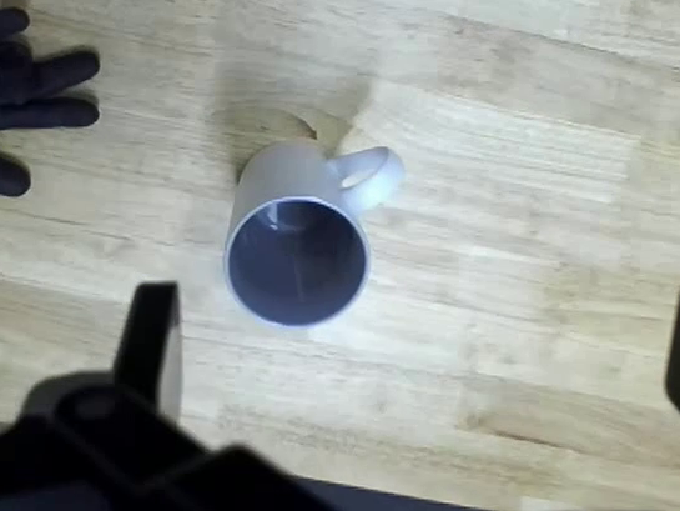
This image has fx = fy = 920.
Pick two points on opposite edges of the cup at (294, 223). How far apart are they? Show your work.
True span ≈ 8.4 cm
Edge pixels: (233, 202), (368, 249)
Span in pixels = √((368 − 233)² + (249 − 202)²) = 143 px
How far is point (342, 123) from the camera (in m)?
0.626
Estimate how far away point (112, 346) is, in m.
0.688
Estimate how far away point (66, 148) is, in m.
0.631
